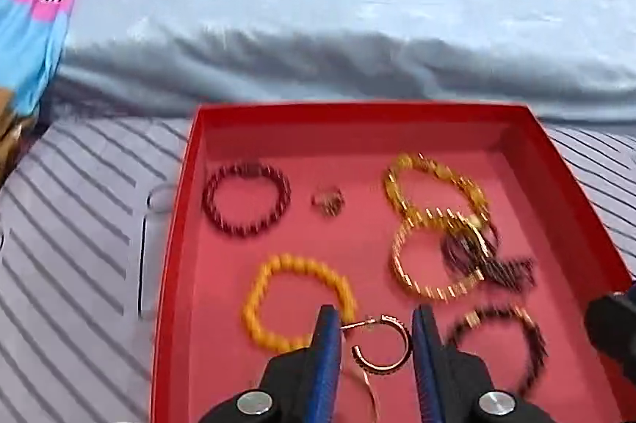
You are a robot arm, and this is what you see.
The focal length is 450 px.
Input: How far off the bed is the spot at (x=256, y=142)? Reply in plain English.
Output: It's 17 mm up.
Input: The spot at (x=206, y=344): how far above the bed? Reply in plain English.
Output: It's 0 mm up.
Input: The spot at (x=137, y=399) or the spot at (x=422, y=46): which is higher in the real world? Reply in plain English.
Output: The spot at (x=422, y=46) is higher.
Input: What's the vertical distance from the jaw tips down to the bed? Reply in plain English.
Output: The tips are 104 mm up.
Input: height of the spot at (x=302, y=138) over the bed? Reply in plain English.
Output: Its height is 19 mm.
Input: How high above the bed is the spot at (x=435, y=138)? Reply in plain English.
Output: Its height is 17 mm.
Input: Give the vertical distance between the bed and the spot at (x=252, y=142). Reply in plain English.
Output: Its height is 17 mm.
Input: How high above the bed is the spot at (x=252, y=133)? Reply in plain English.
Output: Its height is 25 mm.
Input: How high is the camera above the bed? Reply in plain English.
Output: The camera is at 222 mm.
